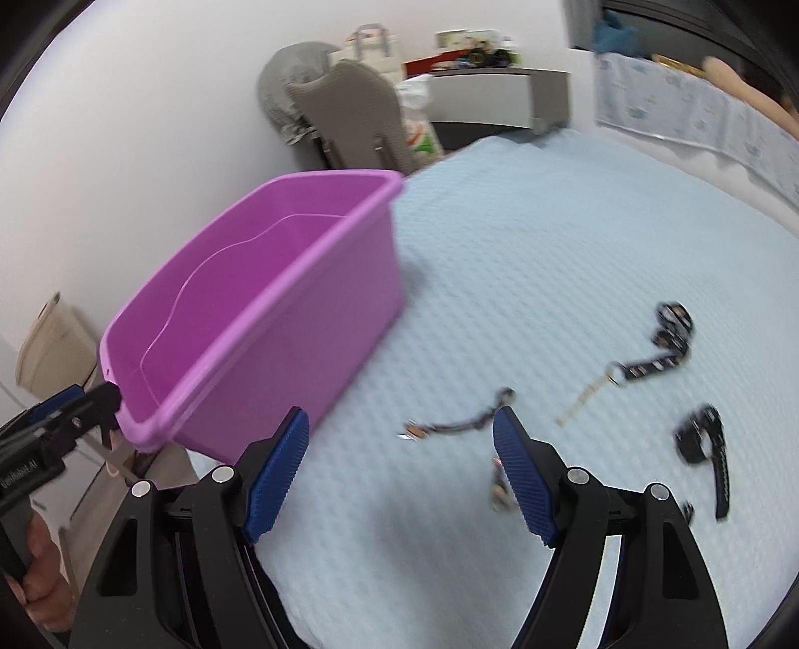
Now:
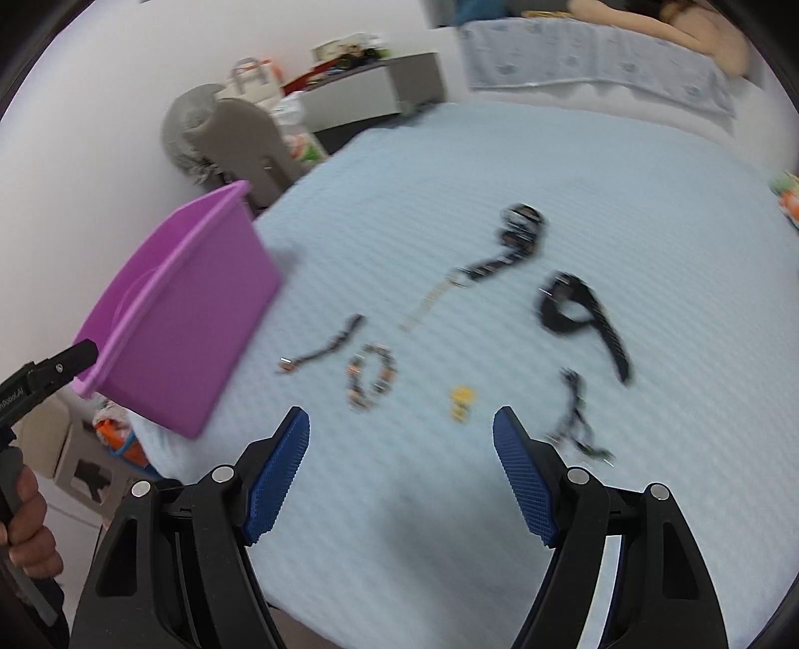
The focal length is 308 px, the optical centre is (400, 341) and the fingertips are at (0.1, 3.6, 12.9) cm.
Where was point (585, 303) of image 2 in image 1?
[712, 435]
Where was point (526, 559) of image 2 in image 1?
out of view
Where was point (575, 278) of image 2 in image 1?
[716, 413]
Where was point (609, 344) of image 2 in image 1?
[717, 478]
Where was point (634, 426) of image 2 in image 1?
[711, 556]
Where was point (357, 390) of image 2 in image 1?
[502, 485]
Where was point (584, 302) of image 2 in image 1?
[712, 434]
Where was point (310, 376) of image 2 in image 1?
[445, 452]
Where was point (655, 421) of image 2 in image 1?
[724, 554]
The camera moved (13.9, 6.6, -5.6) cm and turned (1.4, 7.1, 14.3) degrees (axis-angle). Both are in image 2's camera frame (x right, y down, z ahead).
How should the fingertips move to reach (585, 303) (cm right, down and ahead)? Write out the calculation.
Match in image 1: (712, 435)
Lens distortion: too large to triangulate
Estimated depth ≈ 29.1 cm
Right of the camera ≈ 20.1 cm
Down from the camera ≈ -4.2 cm
Offset = (right, down, depth) − fingertips = (20.1, -4.2, 29.1) − (0.1, 3.6, 12.9) = (20.0, -7.8, 16.2) cm
Between the fingers? no
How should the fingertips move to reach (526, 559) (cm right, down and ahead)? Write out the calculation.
Match in image 1: out of view, so can't triangulate
Estimated depth ≈ 18.2 cm
Right of the camera ≈ 9.9 cm
Down from the camera ≈ 17.1 cm
Offset = (right, down, depth) − fingertips = (9.9, 17.1, 18.2) − (0.1, 3.6, 12.9) = (9.8, 13.5, 5.3) cm
Between the fingers? no
